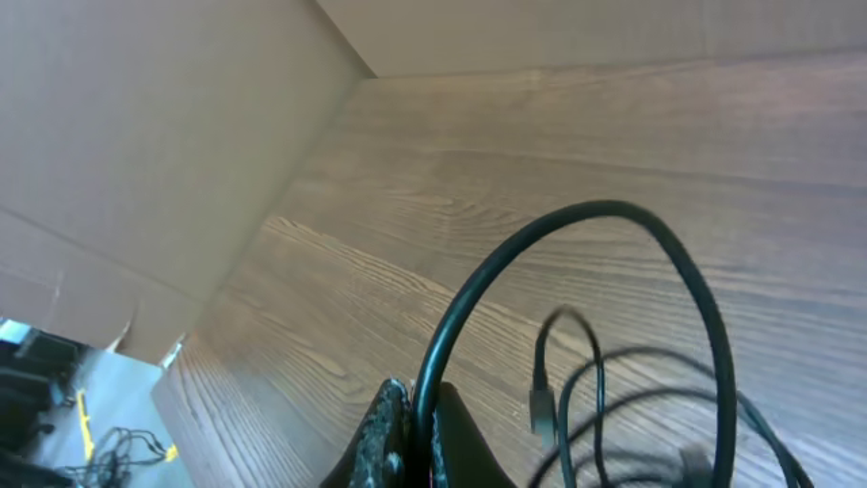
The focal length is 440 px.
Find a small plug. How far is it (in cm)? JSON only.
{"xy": [543, 412], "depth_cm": 42.6}
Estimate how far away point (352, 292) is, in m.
0.671
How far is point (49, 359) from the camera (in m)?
3.303
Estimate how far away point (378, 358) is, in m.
0.577
